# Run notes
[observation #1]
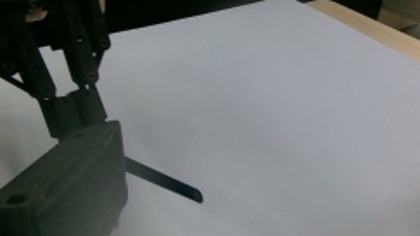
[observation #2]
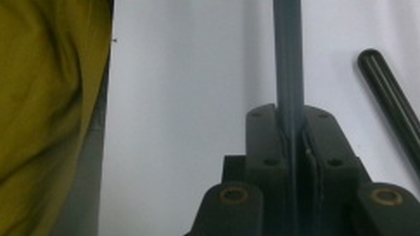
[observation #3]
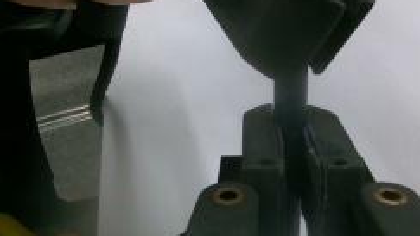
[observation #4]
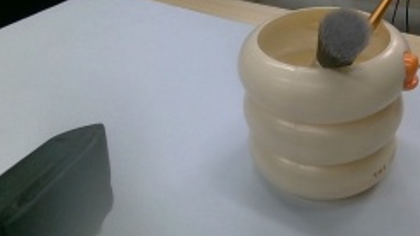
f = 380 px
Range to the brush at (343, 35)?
The brush at (343, 35) sits about 6.5 in away.

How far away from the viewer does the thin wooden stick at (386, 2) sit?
Approximately 8.4 in.

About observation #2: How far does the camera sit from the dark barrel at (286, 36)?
Close to 3.6 in.

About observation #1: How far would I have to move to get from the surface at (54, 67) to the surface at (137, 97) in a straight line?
I'd say 5.7 in.

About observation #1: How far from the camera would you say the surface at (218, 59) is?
I'd say 19.8 in.

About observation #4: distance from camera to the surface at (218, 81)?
Looks like 14.8 in.

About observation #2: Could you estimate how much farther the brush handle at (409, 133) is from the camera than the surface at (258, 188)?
My estimate is 3.1 in.

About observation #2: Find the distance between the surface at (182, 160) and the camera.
Somewhere near 7.4 in.

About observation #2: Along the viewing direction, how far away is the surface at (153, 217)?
Roughly 7.4 in from the viewpoint.

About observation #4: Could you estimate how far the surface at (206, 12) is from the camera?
Approximately 22.6 in.

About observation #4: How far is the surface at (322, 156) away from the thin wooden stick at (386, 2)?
My estimate is 4.0 in.

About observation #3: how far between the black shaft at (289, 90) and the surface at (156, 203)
They're about 6.9 in apart.

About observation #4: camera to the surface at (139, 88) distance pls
The camera is 15.3 in from the surface at (139, 88).

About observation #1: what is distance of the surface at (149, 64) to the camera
Estimated at 19.8 in.

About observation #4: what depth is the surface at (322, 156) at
The camera is 8.3 in from the surface at (322, 156).

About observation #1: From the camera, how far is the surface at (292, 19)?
Looks like 23.5 in.

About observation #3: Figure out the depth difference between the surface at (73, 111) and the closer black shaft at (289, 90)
Approximately 56.4 in.

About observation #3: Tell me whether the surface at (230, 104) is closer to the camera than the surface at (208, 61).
Yes

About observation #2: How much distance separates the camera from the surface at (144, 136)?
Somewhere near 7.7 in.

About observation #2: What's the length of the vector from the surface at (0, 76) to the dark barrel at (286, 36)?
Around 9.1 in.

